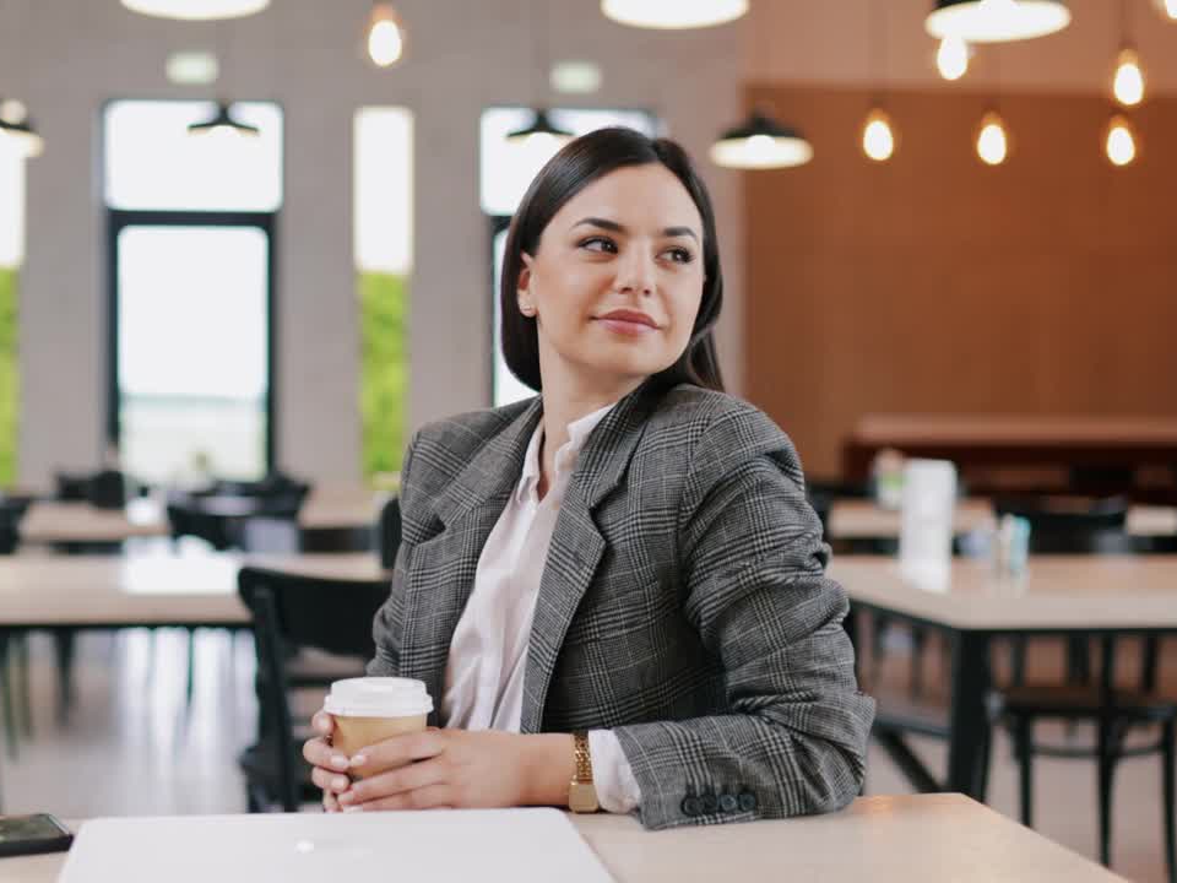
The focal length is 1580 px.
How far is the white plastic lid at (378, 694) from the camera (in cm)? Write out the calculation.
Edges: (324, 699), (432, 699)
Physical span ≈ 8.5 cm
Apparent span = 432 - 324 = 108 px
Depth = focal length · physical span / apparent span = 1580 · 8.5 / 108 = 124.4 cm
